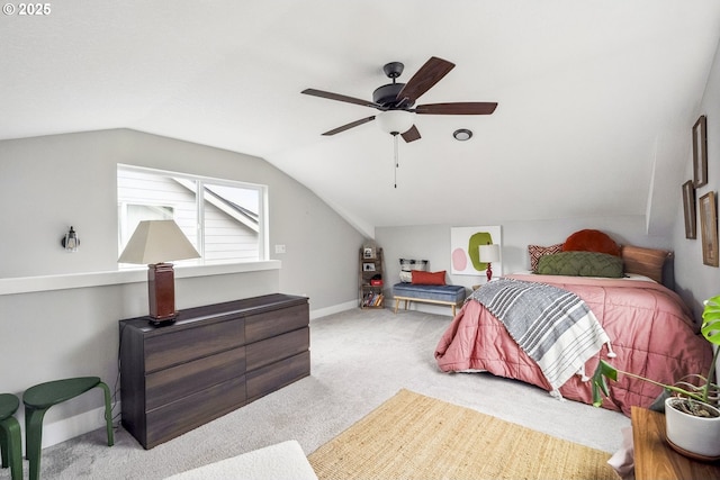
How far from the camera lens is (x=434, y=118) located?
310cm

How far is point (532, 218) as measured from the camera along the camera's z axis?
14.8 ft

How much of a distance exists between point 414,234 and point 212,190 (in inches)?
126

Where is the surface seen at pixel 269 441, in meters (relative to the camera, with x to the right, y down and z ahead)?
(-0.57, 1.27, 2.10)

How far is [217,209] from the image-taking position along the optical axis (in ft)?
13.7

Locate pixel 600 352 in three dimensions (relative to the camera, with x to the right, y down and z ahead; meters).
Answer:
(1.77, 0.83, 2.46)

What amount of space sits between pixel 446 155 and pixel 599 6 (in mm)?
1989

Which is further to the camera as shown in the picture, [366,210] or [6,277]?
[366,210]

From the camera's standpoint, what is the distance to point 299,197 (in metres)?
4.98

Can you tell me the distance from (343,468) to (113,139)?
11.2ft

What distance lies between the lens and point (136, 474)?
5.93 ft

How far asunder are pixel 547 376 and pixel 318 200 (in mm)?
3814

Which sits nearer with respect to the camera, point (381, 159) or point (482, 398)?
point (482, 398)

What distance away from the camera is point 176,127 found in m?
3.23

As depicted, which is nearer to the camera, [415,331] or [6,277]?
[6,277]

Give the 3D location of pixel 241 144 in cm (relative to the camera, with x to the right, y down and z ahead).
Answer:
(-137, -111, 386)

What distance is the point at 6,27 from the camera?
3.95 ft

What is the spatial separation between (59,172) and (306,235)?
2879mm

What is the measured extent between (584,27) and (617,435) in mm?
2460

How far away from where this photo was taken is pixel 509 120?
2.98 m

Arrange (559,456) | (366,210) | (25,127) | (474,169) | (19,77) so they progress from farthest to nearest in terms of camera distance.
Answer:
1. (366,210)
2. (474,169)
3. (25,127)
4. (559,456)
5. (19,77)

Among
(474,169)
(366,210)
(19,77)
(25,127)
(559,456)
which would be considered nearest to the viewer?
(19,77)

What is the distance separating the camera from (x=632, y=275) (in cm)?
353
